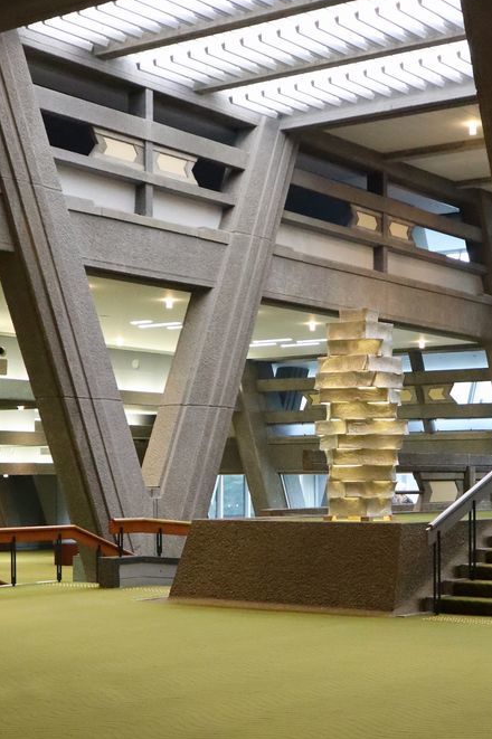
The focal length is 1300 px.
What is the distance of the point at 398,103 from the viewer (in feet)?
69.2

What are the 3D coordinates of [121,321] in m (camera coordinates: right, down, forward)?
(-2.49, -0.95, 26.40)

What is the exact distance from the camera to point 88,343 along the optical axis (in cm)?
1760

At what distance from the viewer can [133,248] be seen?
18.9 m

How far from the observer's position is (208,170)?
69.8 feet

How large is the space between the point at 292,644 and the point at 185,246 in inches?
431

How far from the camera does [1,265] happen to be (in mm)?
17355

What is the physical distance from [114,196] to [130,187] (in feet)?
1.30

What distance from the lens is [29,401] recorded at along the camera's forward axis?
80.7 feet

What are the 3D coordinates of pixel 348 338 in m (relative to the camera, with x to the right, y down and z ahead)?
(1.05, -0.32, 13.37)

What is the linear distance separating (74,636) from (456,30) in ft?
36.5

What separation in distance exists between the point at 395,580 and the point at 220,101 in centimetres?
1120

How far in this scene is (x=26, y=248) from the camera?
55.9ft

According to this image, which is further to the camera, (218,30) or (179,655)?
(218,30)

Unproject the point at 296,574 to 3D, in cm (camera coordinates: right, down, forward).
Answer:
(48, 195, 1233)

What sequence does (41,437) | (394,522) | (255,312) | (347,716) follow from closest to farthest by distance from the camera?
1. (347,716)
2. (394,522)
3. (255,312)
4. (41,437)

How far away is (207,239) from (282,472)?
42.3 feet

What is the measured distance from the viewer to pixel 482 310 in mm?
27266

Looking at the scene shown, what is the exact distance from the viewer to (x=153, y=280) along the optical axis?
1937 cm

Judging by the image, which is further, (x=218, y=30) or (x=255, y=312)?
(x=255, y=312)

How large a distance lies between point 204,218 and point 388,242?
5188 mm

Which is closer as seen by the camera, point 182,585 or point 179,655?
point 179,655

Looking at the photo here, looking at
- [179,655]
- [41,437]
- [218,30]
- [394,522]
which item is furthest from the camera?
[41,437]
